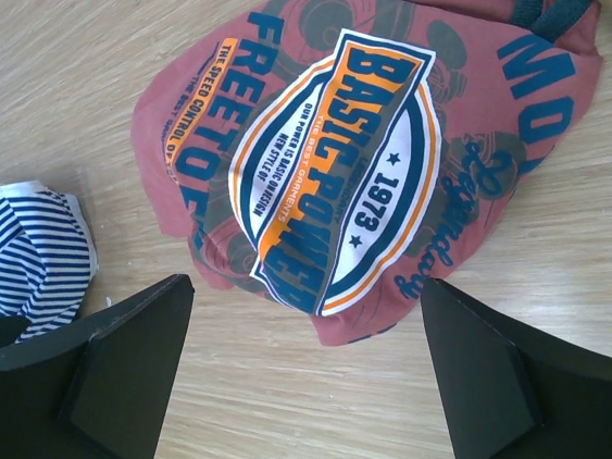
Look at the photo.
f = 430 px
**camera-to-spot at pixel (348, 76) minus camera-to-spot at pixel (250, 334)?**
-12.3 centimetres

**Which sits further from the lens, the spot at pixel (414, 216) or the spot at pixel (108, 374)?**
the spot at pixel (414, 216)

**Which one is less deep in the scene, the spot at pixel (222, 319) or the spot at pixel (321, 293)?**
the spot at pixel (321, 293)

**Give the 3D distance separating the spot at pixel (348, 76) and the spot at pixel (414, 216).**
9.1 centimetres

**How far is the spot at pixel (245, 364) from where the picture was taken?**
38.1 centimetres

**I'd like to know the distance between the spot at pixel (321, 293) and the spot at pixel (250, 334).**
14.4 centimetres

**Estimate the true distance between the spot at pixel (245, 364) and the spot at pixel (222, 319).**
4.6 centimetres

